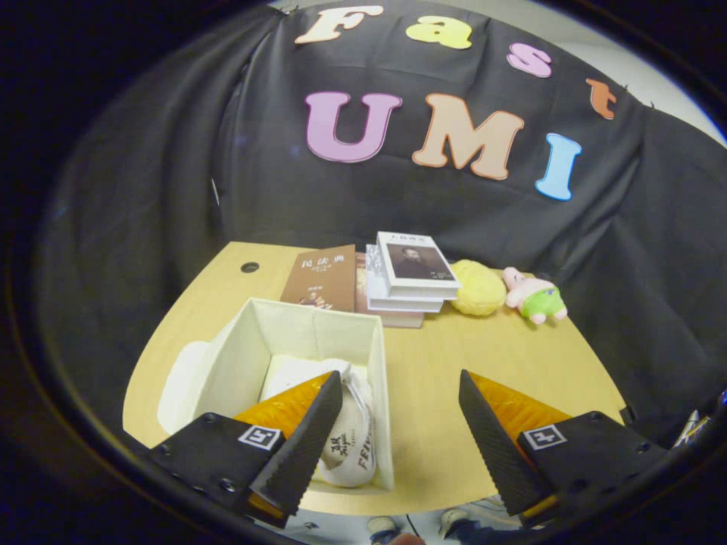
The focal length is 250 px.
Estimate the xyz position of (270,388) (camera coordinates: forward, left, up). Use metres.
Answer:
(0.341, 0.159, -0.208)

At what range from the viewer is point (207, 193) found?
736 millimetres

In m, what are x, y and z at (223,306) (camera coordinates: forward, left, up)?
(0.528, 0.342, -0.086)

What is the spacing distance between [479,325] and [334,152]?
2.505 ft

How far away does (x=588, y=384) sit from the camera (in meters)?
0.349

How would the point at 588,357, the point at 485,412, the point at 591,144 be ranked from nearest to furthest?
the point at 485,412 → the point at 588,357 → the point at 591,144

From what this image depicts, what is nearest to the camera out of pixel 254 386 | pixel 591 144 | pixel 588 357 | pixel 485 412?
pixel 485 412

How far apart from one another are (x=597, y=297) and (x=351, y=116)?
4.401ft

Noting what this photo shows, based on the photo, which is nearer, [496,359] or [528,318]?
[496,359]

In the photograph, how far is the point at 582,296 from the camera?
32.98 inches

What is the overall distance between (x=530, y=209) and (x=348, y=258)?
0.713 m

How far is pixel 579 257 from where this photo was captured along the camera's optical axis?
0.775 metres

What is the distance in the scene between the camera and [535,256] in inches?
33.29

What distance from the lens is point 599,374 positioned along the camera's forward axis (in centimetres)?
37.1

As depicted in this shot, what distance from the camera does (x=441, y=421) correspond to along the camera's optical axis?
321 millimetres

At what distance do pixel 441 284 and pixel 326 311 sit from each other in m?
0.279

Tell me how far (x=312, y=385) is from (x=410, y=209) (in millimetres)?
811

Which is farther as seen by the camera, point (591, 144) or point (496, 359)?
point (591, 144)

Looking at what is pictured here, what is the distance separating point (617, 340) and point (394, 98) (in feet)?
4.776

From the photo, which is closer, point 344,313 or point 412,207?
point 344,313

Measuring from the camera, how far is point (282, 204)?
87.0 cm

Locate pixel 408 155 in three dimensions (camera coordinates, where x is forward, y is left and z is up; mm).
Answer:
(737, -132, 451)

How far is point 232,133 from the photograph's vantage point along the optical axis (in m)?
0.666
